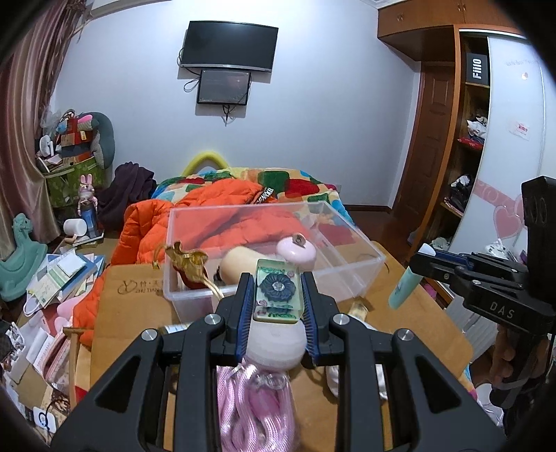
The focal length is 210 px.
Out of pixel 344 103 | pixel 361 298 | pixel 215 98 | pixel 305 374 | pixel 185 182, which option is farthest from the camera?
pixel 344 103

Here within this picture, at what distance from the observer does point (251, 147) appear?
175.8cm

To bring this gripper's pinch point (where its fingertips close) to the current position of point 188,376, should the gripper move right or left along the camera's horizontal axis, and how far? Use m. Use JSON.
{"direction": "left", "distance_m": 0.025}

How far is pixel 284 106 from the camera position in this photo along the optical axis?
1.638 m

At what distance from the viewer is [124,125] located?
4.235 ft

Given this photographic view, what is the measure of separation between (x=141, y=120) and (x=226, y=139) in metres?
0.769

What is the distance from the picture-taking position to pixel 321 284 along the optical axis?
0.747 ft

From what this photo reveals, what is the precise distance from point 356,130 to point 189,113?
1580 mm

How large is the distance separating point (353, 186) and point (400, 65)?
160.7cm

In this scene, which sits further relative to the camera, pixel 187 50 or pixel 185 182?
pixel 187 50

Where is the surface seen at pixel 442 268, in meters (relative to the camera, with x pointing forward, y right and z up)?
(0.130, 0.132, -0.036)

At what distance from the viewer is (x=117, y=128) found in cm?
127.8

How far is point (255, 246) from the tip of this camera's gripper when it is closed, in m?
0.231

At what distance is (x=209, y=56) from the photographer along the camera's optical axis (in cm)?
120.4

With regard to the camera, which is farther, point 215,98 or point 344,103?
point 344,103

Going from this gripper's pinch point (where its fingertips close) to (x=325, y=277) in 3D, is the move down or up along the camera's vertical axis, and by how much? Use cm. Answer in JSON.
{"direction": "down", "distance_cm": 2.2}

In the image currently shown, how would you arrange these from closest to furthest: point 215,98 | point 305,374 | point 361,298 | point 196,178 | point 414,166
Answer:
point 305,374
point 361,298
point 196,178
point 215,98
point 414,166

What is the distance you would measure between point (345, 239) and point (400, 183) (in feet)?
8.005

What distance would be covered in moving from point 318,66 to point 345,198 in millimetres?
1436

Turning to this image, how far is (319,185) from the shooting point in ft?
3.154

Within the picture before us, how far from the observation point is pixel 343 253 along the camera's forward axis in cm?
32.5

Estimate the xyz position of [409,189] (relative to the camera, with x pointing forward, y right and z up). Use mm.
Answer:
(2124, 1522, 403)

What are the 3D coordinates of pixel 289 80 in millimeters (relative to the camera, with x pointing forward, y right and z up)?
(1521, 101, 1230)

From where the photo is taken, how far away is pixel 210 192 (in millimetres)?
425

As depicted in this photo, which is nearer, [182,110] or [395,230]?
[182,110]

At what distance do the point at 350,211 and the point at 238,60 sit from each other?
76.02 inches

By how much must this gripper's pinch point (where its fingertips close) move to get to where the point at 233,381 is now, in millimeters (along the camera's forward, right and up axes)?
(17, -39, -104)
